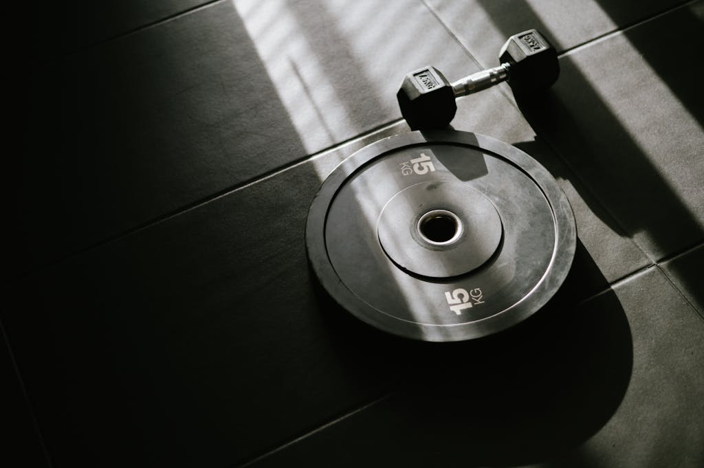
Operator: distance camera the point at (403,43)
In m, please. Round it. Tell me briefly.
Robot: It's roughly 1.8 m from the lens.
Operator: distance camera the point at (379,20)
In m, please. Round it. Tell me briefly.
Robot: It's roughly 1.9 m from the lens.
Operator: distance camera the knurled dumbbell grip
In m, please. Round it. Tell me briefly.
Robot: It's roughly 1.6 m from the lens.
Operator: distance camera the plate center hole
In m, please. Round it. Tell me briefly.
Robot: It's roughly 1.5 m from the lens.
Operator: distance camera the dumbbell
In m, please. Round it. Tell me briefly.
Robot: It's roughly 1.6 m from the lens.
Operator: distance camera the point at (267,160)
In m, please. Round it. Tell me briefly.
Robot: It's roughly 1.7 m from the lens.
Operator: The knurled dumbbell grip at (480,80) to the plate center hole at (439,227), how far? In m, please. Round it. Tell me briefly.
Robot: Around 0.3 m.
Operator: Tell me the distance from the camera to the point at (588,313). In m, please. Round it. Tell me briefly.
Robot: Its depth is about 1.4 m.
